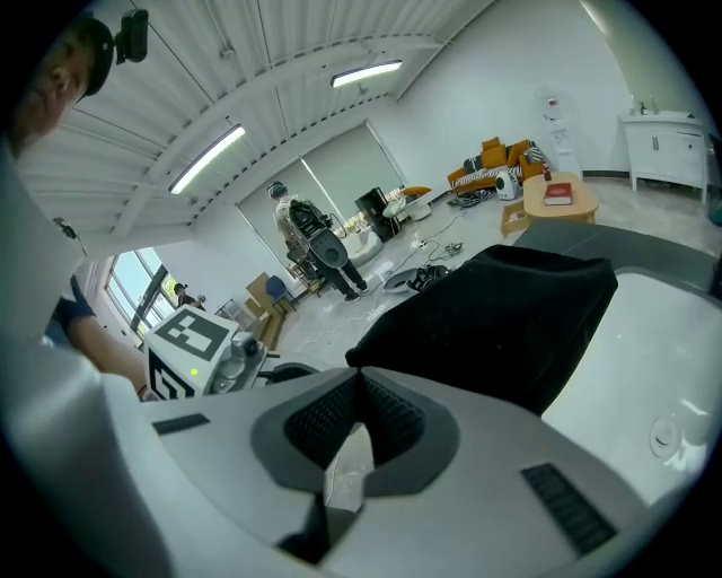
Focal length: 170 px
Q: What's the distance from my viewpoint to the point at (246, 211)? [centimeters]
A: 313.3 cm.
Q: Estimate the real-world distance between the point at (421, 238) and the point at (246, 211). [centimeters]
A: 361.8 cm.
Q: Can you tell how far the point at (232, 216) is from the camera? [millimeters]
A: 3007 mm.
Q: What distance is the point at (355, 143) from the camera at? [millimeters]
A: 3276 mm.
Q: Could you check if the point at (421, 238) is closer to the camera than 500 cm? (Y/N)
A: Y.
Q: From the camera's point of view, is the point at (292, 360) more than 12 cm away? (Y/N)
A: Y.
